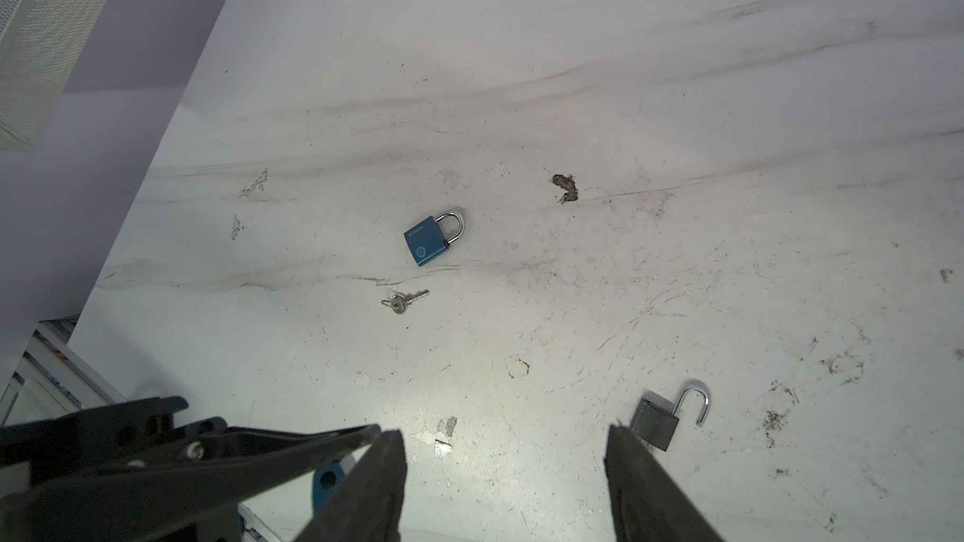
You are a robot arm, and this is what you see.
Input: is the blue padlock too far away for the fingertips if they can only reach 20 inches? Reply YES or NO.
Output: NO
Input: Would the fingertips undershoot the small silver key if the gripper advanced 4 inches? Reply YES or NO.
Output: YES
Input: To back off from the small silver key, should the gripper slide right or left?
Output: Right
